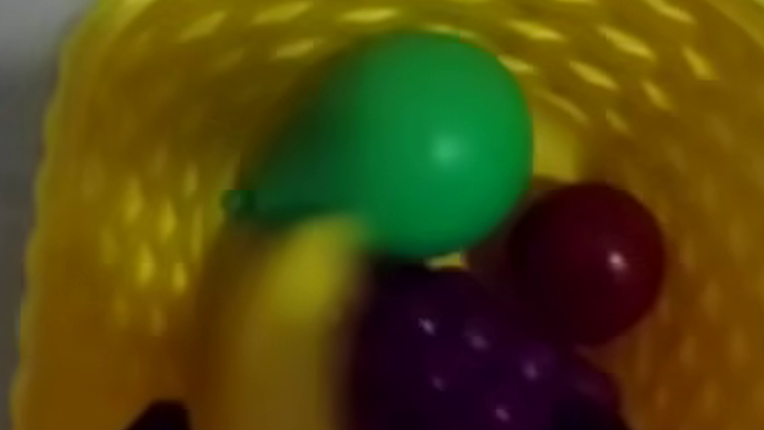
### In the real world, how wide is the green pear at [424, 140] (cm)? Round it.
8 cm, roughly.

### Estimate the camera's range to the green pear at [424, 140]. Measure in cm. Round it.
Its depth is about 26 cm.

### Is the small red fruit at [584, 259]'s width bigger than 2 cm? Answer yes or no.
yes

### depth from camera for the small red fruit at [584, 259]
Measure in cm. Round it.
27 cm.

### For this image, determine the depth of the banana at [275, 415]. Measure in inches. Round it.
Its depth is about 10 in.

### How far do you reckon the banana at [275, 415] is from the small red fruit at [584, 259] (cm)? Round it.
Looks like 11 cm.

